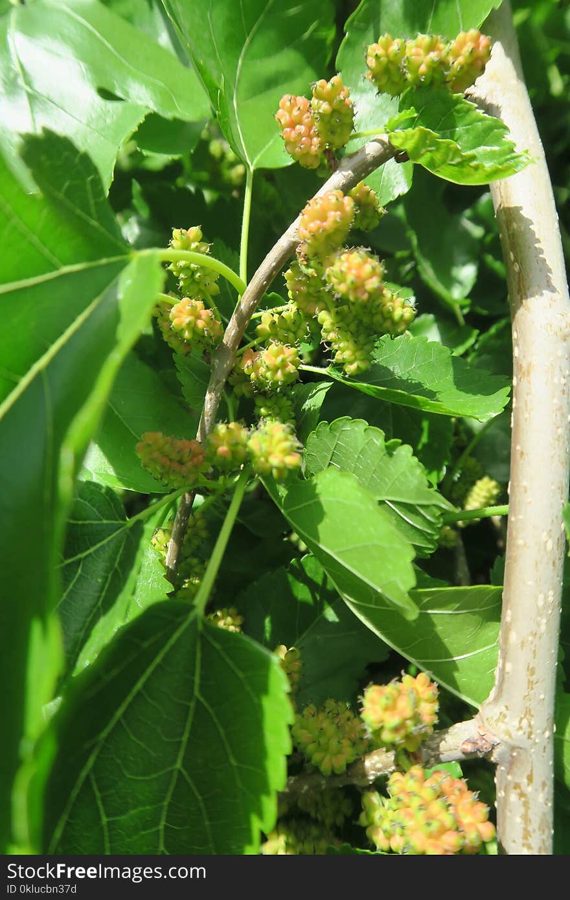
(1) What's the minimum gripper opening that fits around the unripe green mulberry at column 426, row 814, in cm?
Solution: 1.3 cm
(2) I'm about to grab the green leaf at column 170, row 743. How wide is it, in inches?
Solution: 1.7 in
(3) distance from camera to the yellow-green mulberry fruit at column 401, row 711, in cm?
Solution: 14.9 cm
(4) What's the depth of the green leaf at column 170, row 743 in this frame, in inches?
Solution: 5.8 in
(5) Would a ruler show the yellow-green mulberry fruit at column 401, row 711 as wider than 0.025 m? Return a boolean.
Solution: False
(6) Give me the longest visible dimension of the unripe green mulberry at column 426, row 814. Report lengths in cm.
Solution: 2.1 cm
